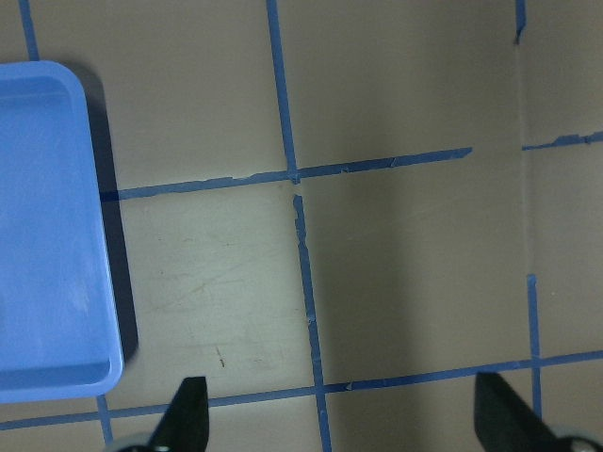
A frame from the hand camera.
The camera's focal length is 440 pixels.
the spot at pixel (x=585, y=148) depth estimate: 45.0 centimeters
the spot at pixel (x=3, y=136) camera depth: 43.3 centimeters
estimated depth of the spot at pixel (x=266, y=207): 45.2 centimeters
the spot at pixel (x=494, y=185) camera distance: 45.3 centimeters
